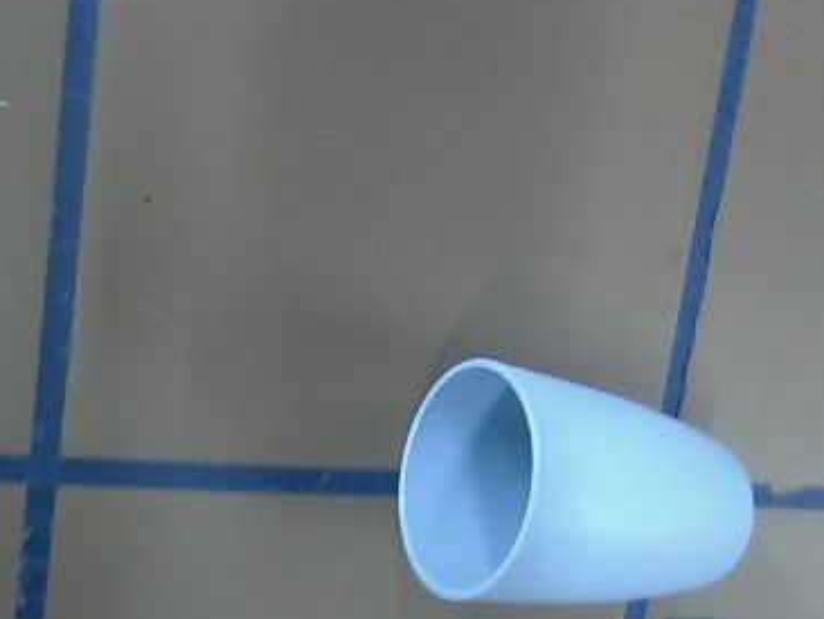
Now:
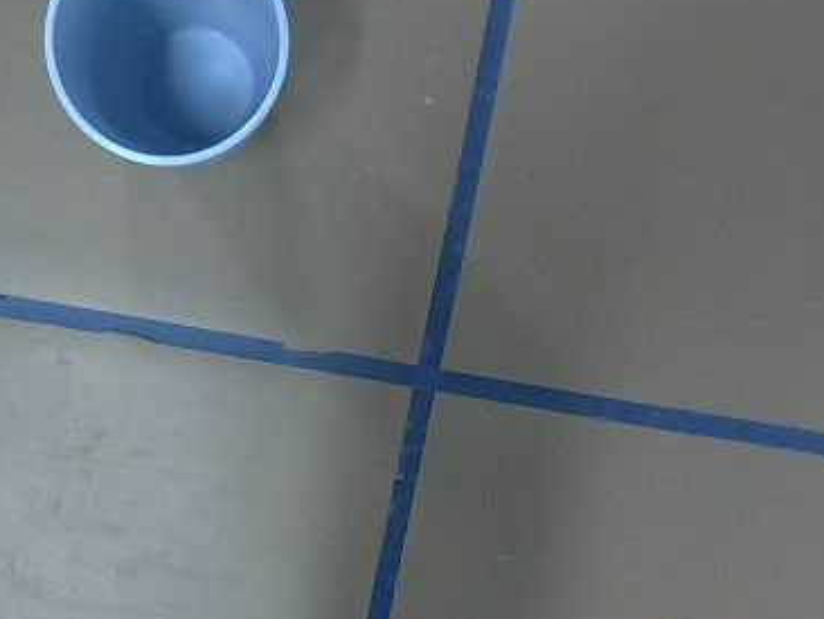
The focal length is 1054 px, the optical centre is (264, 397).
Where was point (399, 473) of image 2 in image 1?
[21, 596]
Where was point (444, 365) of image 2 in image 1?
[64, 452]
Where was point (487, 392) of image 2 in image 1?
[123, 479]
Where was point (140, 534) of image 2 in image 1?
out of view
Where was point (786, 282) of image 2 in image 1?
[459, 309]
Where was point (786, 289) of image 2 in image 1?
[459, 317]
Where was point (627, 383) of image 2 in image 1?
[292, 447]
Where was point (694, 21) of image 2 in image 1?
out of view
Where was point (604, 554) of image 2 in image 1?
out of view
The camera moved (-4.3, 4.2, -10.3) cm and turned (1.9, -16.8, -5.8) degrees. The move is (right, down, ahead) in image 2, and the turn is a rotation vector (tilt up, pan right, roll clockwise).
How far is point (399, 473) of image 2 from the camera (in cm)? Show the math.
Same point in image 1: (21, 596)
Lens distortion: small
Corrected for the turn = (21, 596) rotated by (-1.9, 16.8, 5.8) degrees = (313, 617)
Shift in y = 617 - 473 = 144 px
Pixels from centre = 617 - 397 = 220 px
Depth = (focal length * move down - pixels from centre * move ahead) / shift = (1054 * 4.2 - 220 * (-10.3)) / 144 = (4426.8 - (-2266)) / 144 = 6692.8 / 144 = 46.5 cm
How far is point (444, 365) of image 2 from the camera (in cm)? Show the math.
Same point in image 1: (64, 452)
Lens distortion: small
Corrected for the turn = (64, 452) rotated by (-1.9, 16.8, 5.8) degrees = (369, 482)
Shift in y = 482 - 365 = 117 px
Pixels from centre = 482 - 397 = 85 px
Depth = (focal length * move down - pixels from centre * move ahead) / shift = (1054 * 4.2 - 85 * (-10.3)) / 117 = (4426.8 - (-875.5)) / 117 = 5302.3 / 117 = 45.3 cm
